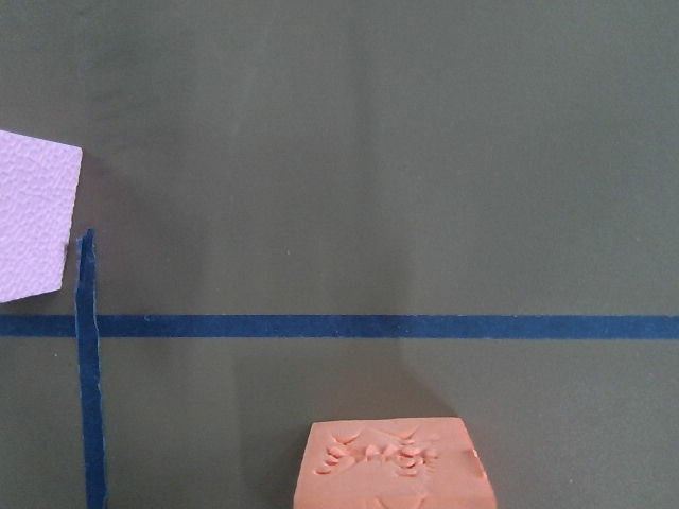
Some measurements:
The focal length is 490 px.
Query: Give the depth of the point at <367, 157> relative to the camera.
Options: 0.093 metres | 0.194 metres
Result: 0.194 metres
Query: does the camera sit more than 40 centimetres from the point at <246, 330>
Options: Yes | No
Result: No
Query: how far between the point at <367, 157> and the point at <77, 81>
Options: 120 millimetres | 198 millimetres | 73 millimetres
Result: 120 millimetres
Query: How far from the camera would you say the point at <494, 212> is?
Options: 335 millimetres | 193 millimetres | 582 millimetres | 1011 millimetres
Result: 193 millimetres
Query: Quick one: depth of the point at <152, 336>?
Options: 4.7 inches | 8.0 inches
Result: 8.0 inches
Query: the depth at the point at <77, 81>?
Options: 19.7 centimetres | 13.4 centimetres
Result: 19.7 centimetres
